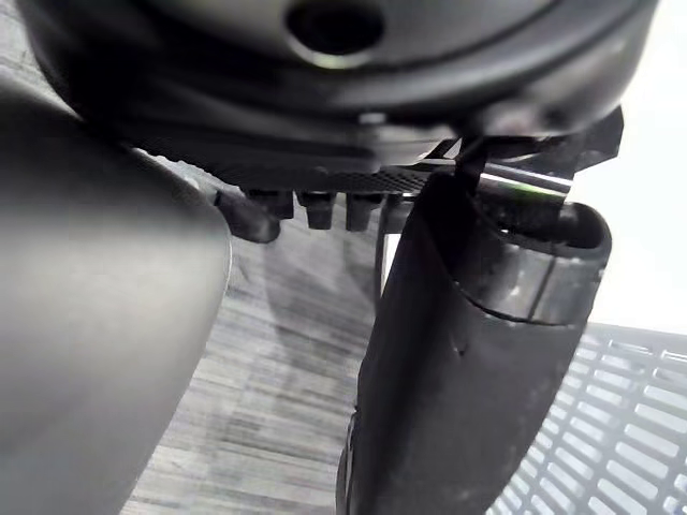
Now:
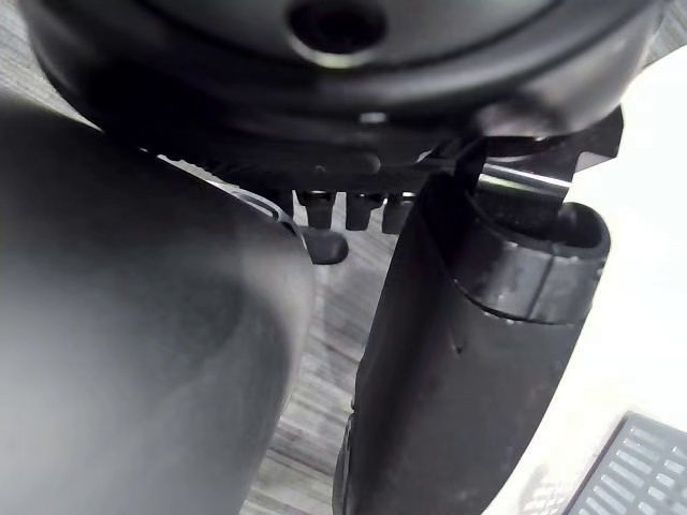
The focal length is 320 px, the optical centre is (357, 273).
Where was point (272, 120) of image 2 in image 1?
on the gripper
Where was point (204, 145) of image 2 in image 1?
on the gripper
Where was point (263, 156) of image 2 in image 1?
on the gripper
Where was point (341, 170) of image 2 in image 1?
on the gripper
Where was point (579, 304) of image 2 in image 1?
on the gripper
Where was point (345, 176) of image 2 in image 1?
on the gripper
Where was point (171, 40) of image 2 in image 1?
on the gripper
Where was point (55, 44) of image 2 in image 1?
on the gripper
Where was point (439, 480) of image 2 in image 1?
on the gripper
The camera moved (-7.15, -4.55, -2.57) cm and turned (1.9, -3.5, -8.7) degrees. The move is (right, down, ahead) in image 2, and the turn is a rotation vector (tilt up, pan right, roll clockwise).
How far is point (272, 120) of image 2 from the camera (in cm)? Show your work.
In image 1: it moves with the camera, so can't triangulate
Estimated depth ~ 5.1 cm
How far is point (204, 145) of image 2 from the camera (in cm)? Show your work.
In image 1: it moves with the camera, so can't triangulate
Estimated depth ~ 5.9 cm
